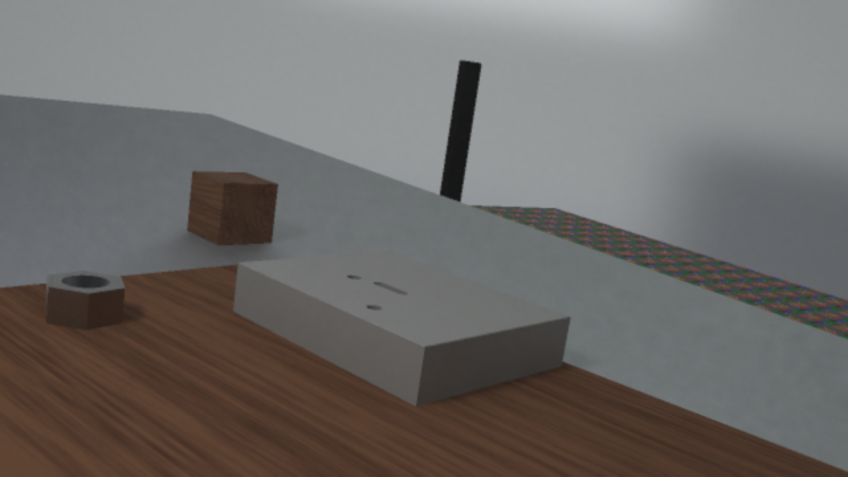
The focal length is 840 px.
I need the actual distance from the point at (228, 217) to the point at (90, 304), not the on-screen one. 0.241 m
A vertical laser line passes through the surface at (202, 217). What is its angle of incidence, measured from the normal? 90°
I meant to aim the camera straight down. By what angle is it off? 79°
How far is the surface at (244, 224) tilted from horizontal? 90°
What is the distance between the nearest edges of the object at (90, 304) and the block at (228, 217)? 0.198 m
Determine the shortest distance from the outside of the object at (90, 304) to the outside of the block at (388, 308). 0.066 m
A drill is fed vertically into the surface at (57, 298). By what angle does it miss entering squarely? 90°
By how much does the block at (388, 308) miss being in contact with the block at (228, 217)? 0.152 m
